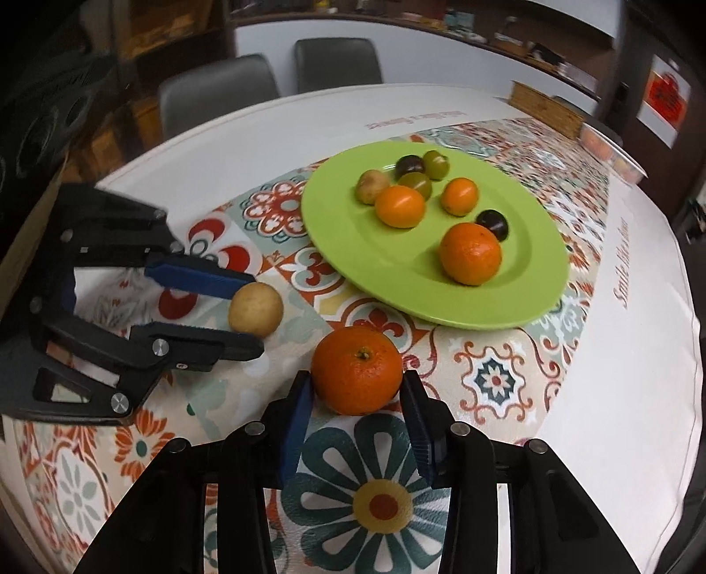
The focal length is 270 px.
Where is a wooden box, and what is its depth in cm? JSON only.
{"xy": [547, 108], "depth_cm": 52.6}
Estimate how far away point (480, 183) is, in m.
0.233
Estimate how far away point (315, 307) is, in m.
0.160
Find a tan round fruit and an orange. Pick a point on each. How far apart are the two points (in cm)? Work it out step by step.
Tan round fruit: pixel (256, 309), depth ~ 11.7 cm
Orange: pixel (358, 370), depth ~ 10.2 cm
Difference across the image ~ 5.1 cm
Depth difference = 11.7 - 10.2 = 1.5 cm
Total distance = sqrt(difference across the image**2 + depth difference**2) = sqrt(5.1**2 + 1.5**2) = 5.3 cm
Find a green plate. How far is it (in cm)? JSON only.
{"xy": [543, 265], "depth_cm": 17.0}
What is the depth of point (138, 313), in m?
0.150
